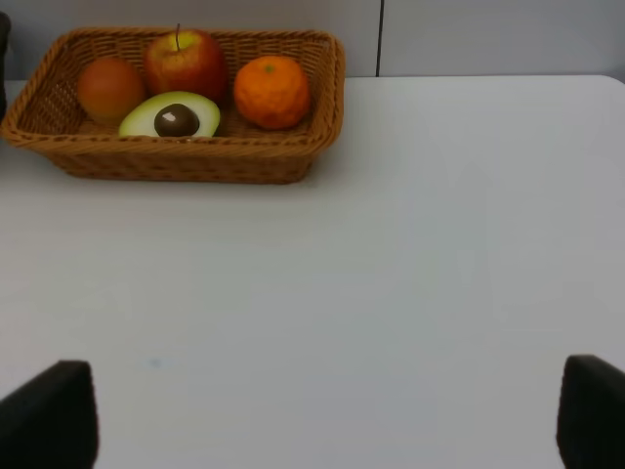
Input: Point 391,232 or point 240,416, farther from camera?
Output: point 391,232
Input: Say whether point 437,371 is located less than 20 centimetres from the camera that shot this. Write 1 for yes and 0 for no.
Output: 0
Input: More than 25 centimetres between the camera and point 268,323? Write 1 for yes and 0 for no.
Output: 1
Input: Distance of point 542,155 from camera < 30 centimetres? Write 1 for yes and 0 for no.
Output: 0
